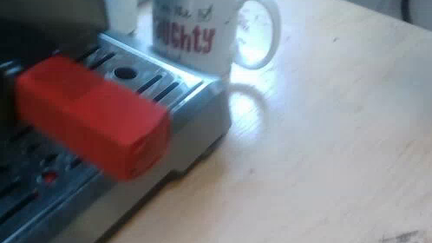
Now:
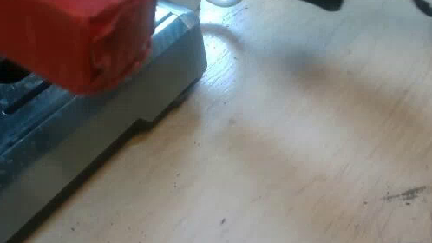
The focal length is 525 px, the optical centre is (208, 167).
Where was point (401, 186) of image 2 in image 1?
[396, 230]
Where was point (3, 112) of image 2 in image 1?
[68, 166]
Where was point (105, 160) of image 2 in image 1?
[144, 203]
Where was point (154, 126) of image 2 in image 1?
[185, 175]
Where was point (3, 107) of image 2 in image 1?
[68, 162]
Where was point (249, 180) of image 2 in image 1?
[263, 222]
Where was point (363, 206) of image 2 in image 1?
out of view
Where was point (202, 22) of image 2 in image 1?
[232, 82]
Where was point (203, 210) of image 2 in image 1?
out of view
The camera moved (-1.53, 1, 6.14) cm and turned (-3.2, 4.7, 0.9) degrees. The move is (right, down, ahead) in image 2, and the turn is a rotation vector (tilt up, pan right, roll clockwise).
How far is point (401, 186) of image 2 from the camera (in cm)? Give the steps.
In image 1: (396, 230)
Lens distortion: small
Without the rotation = (396, 230) rotated by (3.2, -4.7, -0.9) degrees = (349, 197)
Shift in x = 349 - 401 = -52 px
Pixels from centre = 349 - 208 = 141 px
Depth = (focal length * move right - pixels from centre * move ahead) / shift = (525 * (-1.53) - 141 * 6.14) / (-52) = (-803.25 - 865.74) / (-52) = -1668.99 / (-52) = 32.1 cm
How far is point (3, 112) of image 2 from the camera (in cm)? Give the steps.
In image 1: (68, 166)
Lens distortion: small
Without the rotation = (68, 166) rotated by (3.2, -4.7, -0.9) degrees = (20, 139)
Shift in y = 139 - 112 = 27 px
Pixels from centre = 139 - 167 = -28 px
Depth = (focal length * move down - pixels from centre * move ahead) / shift = (525 * 1 - (-28) * 6.14) / 27 = (525 - (-171.92)) / 27 = 696.92 / 27 = 25.8 cm
